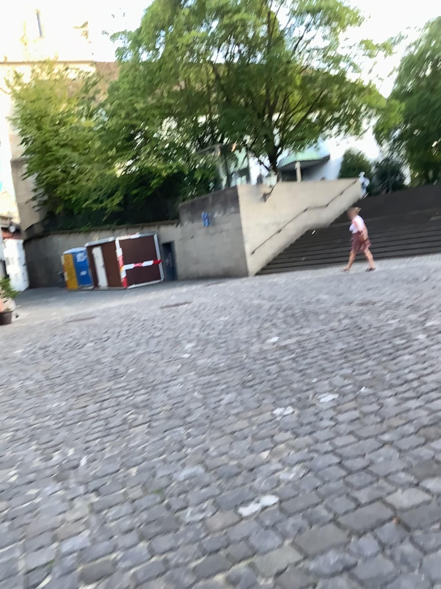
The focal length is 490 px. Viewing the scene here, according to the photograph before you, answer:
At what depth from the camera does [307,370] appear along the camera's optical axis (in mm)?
4250

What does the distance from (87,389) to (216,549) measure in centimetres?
307

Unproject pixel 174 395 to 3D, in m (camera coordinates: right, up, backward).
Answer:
(-0.38, -0.91, -4.15)

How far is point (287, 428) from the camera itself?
3.10 m

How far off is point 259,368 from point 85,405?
1.60 metres

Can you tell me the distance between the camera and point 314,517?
2115 mm

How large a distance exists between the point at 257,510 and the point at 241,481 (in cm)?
31

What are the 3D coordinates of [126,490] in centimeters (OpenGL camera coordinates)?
(-50, -109, -264)

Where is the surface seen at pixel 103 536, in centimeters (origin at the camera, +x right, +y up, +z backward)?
(-53, -114, -225)

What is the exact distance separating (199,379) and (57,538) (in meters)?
2.31

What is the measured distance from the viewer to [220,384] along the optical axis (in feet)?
14.0

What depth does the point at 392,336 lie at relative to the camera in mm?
4910

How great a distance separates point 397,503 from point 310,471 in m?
0.49

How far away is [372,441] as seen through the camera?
2.72 meters

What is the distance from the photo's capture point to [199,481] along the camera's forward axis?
2617mm

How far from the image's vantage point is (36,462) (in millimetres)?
3211

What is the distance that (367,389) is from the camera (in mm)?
3545
